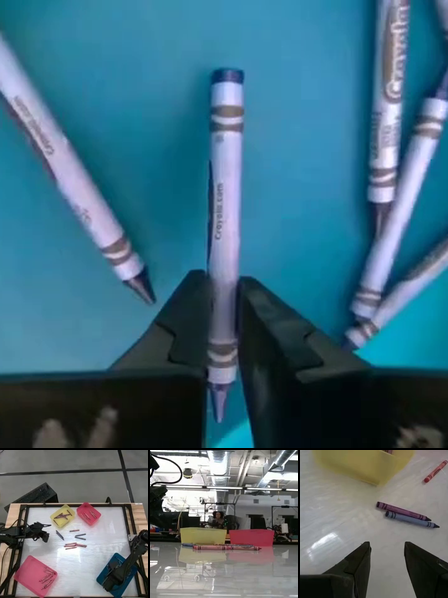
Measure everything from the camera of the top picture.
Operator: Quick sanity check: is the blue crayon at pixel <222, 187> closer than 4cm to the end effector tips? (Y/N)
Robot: Y
